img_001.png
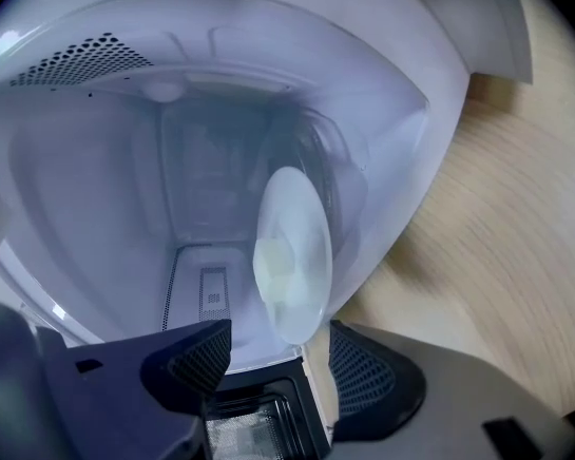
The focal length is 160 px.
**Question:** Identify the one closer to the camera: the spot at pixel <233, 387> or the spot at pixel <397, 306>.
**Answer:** The spot at pixel <397, 306>, I think.

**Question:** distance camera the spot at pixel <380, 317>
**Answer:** That's 11.0 centimeters.

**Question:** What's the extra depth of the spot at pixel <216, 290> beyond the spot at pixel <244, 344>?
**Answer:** It's 8.7 centimeters deeper.

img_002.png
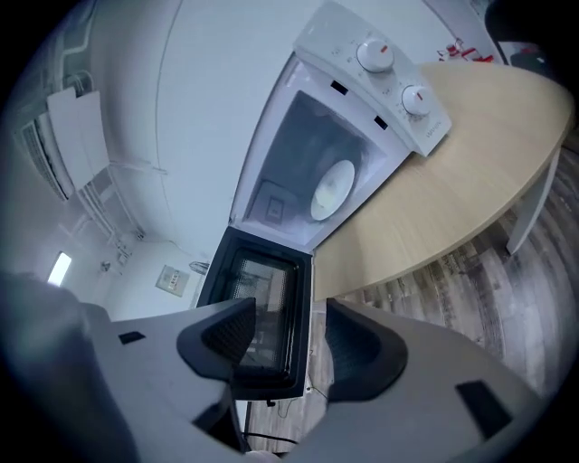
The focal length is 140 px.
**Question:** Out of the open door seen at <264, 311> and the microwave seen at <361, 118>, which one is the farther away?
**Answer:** The more distant is the open door.

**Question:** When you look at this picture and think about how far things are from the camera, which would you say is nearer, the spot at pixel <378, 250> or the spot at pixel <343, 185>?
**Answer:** The spot at pixel <378, 250>.

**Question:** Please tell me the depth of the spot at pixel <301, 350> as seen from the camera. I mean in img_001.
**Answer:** About 19.6 centimeters.

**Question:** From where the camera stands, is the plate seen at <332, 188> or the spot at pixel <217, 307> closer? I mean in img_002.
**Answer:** It looks like the spot at pixel <217, 307> is nearer.

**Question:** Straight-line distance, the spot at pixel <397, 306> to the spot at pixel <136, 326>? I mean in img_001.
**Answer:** Straight line: 29.3 centimeters.

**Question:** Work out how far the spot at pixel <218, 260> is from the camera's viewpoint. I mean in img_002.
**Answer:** Looks like 25.2 centimeters.

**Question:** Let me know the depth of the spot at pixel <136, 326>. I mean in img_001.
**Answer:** Somewhere near 13.6 centimeters.

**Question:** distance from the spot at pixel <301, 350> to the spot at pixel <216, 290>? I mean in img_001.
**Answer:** Roughly 18.4 centimeters.

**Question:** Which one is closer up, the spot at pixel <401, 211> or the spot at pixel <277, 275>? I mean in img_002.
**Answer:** The closer one is the spot at pixel <401, 211>.

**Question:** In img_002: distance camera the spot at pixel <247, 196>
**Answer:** Roughly 25.3 centimeters.

